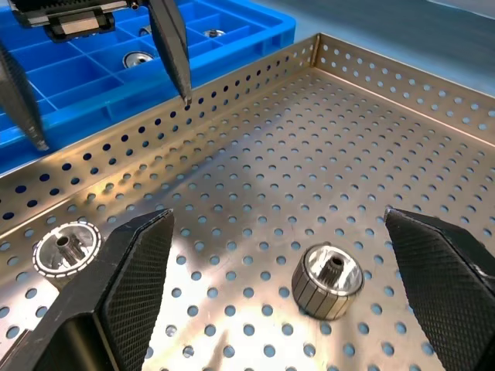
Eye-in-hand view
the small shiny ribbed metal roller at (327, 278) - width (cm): 3.3
